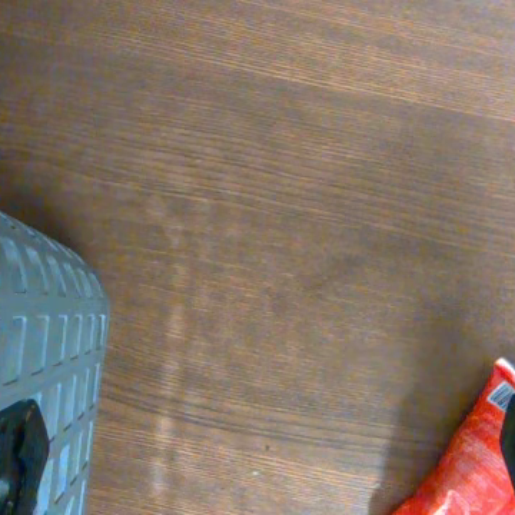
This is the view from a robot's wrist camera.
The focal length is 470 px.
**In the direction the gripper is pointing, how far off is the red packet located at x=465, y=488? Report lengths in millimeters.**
About 137 mm.

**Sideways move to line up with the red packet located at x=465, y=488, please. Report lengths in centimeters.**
Right by 12.4 cm.

